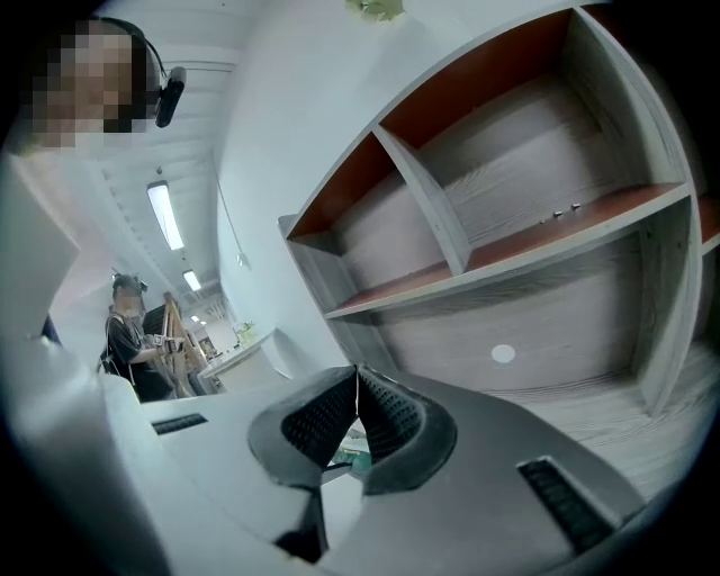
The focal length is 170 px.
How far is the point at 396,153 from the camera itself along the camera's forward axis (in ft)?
0.536

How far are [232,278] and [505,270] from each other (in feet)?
8.189

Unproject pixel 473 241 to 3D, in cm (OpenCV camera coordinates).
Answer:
(19.4, -7.5, 25.5)

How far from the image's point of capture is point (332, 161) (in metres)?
0.368

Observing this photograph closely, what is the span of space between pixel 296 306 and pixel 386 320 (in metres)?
0.532

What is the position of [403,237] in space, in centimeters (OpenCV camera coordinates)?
(9.0, -9.8, 33.8)

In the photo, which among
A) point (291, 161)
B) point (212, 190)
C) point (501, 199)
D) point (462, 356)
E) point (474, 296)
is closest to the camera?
point (501, 199)

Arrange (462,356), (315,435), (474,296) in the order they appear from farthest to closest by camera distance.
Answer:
(462,356) > (474,296) > (315,435)

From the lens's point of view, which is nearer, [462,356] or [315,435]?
[315,435]

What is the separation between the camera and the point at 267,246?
2.609 feet

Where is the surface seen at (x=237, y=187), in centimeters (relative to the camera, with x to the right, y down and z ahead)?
(-75.9, -61.1, 83.7)

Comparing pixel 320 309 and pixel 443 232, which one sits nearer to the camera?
pixel 443 232

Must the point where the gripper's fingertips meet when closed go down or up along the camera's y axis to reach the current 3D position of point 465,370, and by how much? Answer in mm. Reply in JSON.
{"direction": "down", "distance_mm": 153}

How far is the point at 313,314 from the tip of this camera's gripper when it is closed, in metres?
0.657

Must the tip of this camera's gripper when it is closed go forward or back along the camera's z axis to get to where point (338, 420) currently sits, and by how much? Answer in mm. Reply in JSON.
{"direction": "back", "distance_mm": 25}

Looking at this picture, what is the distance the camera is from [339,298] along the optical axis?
1.435ft

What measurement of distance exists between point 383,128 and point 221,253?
8.700 ft

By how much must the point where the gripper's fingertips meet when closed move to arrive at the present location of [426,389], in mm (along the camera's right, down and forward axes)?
(40, -1, -33)

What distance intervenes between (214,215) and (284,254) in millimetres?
1831

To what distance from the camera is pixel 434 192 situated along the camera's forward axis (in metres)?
0.203

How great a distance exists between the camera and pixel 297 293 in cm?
75.3

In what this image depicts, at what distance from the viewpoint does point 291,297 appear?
813 millimetres

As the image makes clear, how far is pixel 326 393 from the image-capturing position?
0.075 meters

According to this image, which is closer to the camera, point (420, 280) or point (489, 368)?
point (420, 280)

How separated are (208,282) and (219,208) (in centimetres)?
292.8

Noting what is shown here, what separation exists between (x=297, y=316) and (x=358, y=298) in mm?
598

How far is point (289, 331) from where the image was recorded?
1.043 m
